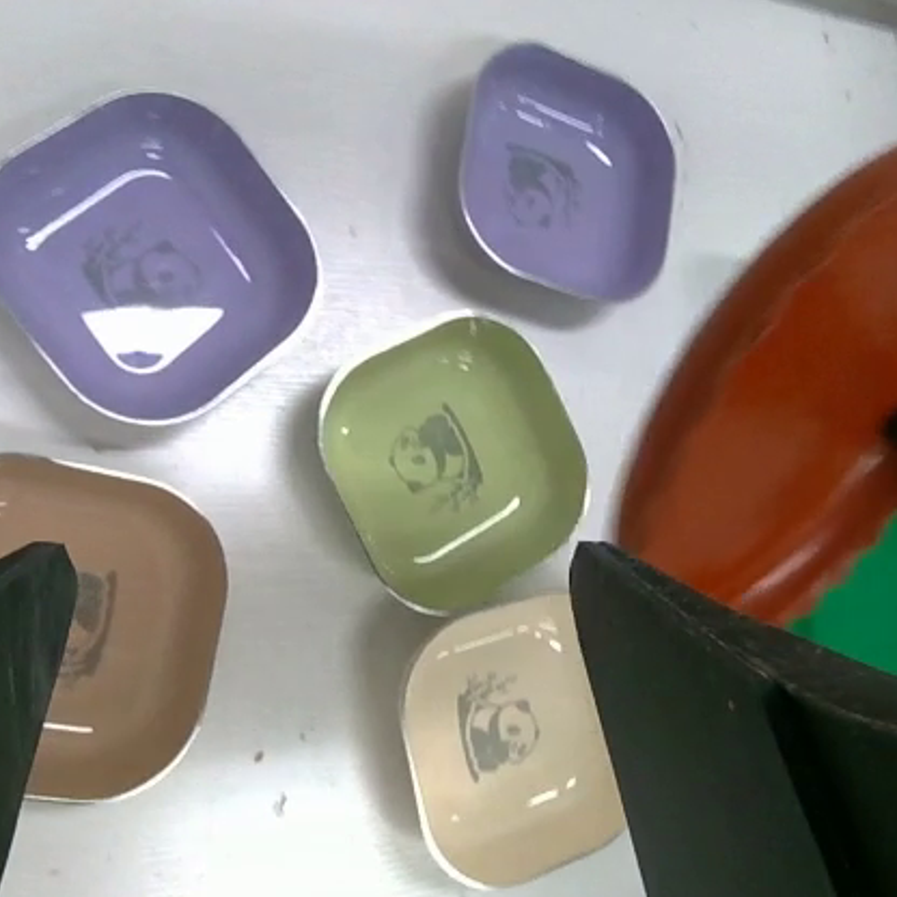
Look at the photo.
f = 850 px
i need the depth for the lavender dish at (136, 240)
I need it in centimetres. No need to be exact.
Around 42 centimetres
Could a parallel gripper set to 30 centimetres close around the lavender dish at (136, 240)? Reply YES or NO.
YES
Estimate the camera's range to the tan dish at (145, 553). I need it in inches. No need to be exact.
Around 16 inches
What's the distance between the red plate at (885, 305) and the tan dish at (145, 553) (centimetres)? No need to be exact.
Around 32 centimetres
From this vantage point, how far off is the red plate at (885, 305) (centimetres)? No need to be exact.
Around 26 centimetres
